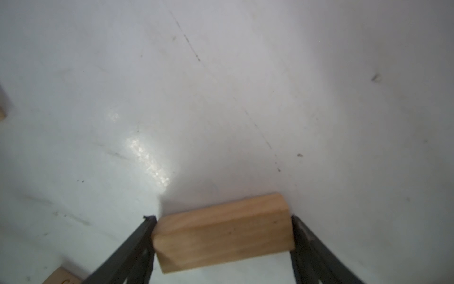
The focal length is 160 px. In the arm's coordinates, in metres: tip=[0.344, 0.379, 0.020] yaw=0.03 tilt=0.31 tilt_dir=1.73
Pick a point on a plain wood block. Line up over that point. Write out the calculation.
Plain wood block: pixel (243, 229)
Where the gripper would land: (220, 225)
Gap right in the picture ≈ 0.013 m
Gap up in the picture ≈ 0.008 m, ignoring height (the point only appears below the landing spot because of the viewpoint)
Picture right, in the arm's axes = (cos(yaw), sin(yaw)) = (cos(0.03), sin(0.03)) = (1.000, 0.030)
Picture up, in the arm's axes = (-sin(yaw), cos(yaw)) = (-0.030, 1.000)
Move = gap right × picture right + gap up × picture up = 0.013 × (1.000, 0.030) + 0.008 × (-0.030, 1.000) = (0.013, 0.008) m
Target = tip + move = (0.344, 0.379) + (0.013, 0.008) = (0.357, 0.387) m
Length of the move = √(0.013² + 0.008²) = 0.015 m
Already lined up (within 0.02 m)? 0.015 < 0.02, so yes
